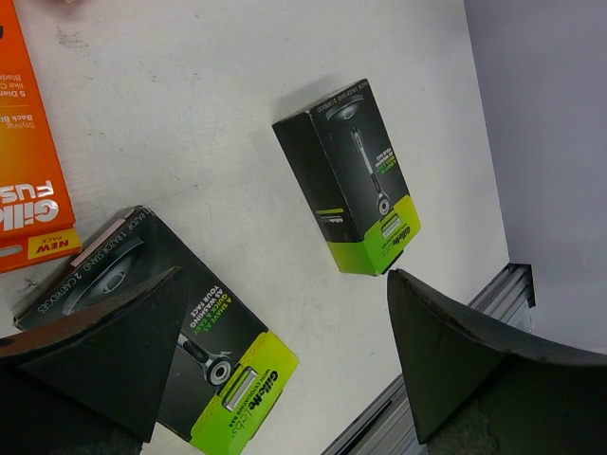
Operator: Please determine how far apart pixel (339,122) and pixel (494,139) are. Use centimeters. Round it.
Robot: 51 centimeters
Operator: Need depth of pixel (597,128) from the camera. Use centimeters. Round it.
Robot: 60 centimeters
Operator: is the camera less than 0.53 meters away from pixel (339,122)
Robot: yes
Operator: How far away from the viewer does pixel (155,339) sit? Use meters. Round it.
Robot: 0.12 meters
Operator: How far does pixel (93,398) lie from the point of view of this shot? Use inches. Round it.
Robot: 3 inches
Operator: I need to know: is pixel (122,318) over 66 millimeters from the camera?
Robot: yes
